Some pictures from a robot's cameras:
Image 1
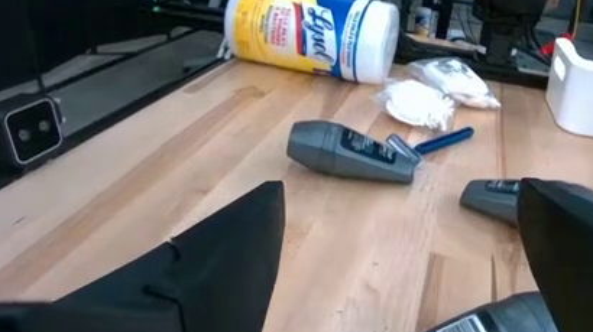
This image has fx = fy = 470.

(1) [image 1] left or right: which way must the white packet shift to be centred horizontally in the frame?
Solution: left
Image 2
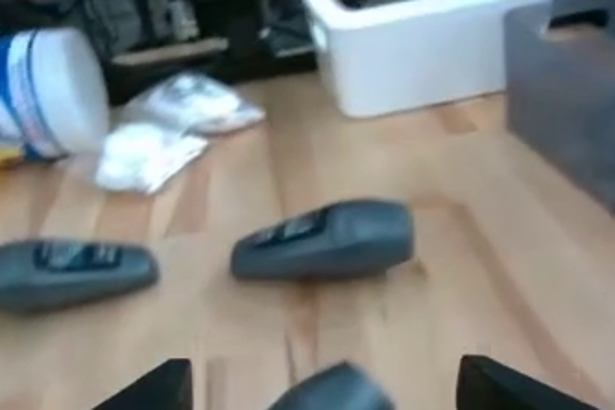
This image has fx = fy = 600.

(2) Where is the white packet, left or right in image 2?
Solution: left
